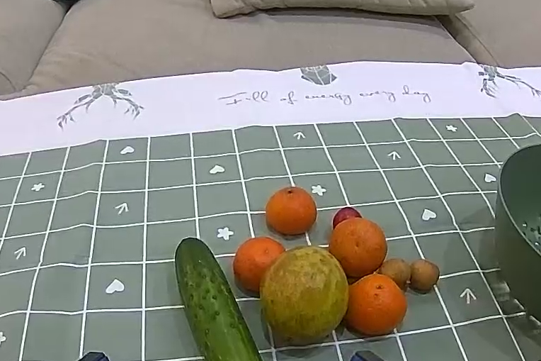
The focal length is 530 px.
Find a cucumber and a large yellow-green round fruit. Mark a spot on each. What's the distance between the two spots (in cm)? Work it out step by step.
Cucumber: at (224, 339), depth ≈ 34.8 cm
Large yellow-green round fruit: at (303, 285), depth ≈ 34.8 cm
Gap in the image plane ≈ 6.3 cm
Depth gap = 34.8 - 34.8 = 0.0 cm
Distance = sqrt(gap in the image plane^2 + depth gap^2) = sqrt(6.3^2 + 0.0^2) = 6.3 cm
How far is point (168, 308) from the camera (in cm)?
41.3
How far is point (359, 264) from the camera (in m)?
0.41
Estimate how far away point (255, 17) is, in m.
0.82
